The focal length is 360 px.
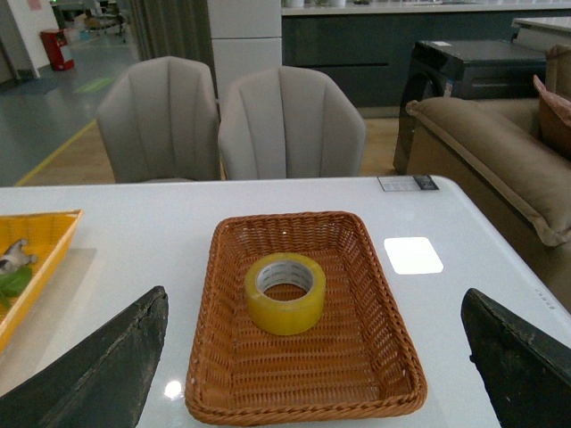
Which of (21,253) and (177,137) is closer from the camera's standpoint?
(21,253)

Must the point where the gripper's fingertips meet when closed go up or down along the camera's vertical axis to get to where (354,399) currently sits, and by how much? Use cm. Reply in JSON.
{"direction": "down", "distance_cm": 18.2}

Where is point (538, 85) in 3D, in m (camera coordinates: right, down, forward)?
(0.901, -0.473, 1.251)

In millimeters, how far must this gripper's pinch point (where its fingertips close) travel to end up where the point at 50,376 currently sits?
63

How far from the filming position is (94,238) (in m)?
0.68

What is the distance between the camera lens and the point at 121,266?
24.12 inches

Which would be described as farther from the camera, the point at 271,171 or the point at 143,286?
the point at 271,171

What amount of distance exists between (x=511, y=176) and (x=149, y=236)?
1.00 meters

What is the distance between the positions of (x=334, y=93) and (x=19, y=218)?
853mm

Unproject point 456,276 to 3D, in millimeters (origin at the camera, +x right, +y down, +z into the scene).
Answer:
(286, 99, 591)

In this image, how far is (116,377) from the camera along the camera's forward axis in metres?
0.07

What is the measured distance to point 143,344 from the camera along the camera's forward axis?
0.08 meters

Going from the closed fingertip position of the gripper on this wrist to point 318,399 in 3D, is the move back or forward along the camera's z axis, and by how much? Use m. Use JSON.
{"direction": "forward", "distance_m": 0.296}

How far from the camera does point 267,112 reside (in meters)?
1.11

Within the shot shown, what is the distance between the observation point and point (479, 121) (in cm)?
125.2

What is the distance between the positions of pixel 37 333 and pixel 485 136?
1.30 meters

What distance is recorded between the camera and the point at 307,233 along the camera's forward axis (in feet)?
2.00

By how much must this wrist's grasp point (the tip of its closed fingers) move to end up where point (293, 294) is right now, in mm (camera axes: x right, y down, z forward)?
(5, 92, 431)

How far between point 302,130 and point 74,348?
1.10 m

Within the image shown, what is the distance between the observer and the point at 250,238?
605 mm

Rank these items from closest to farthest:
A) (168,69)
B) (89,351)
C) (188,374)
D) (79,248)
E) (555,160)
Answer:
(89,351), (188,374), (79,248), (555,160), (168,69)

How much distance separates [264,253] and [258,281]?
0.12m

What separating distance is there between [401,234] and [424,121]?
994mm

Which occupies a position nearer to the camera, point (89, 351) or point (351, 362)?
point (89, 351)

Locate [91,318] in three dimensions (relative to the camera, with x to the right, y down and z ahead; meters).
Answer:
(-0.285, 0.148, 0.517)

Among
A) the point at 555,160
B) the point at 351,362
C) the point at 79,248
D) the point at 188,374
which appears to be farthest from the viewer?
the point at 555,160

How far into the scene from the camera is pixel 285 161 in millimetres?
1178
